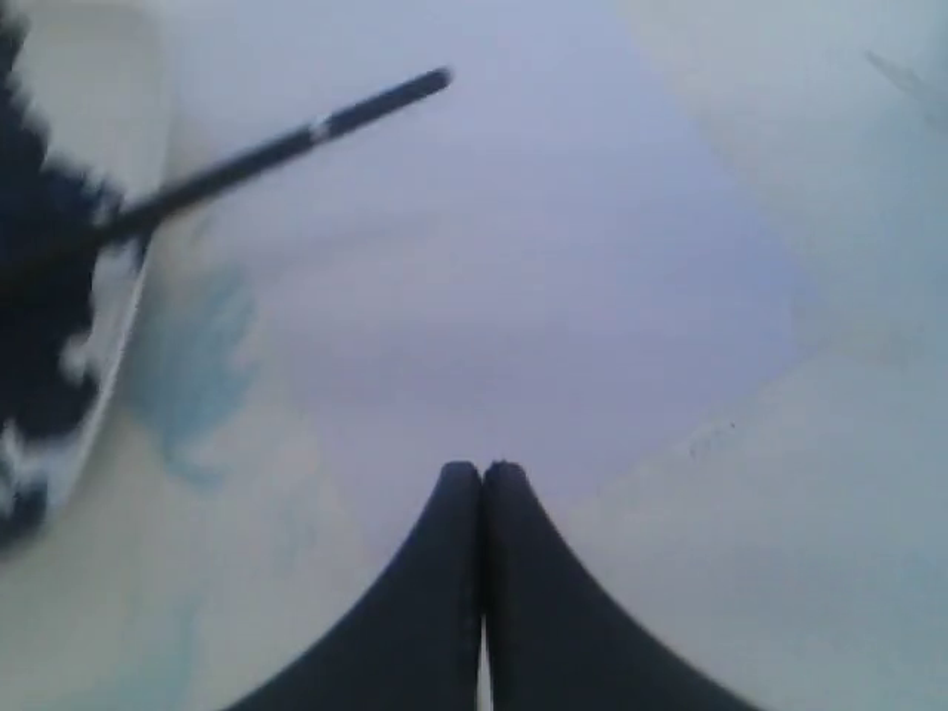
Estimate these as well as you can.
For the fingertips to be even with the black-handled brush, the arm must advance 23.1 centimetres.
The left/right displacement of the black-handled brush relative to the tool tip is 11.3 centimetres to the left.
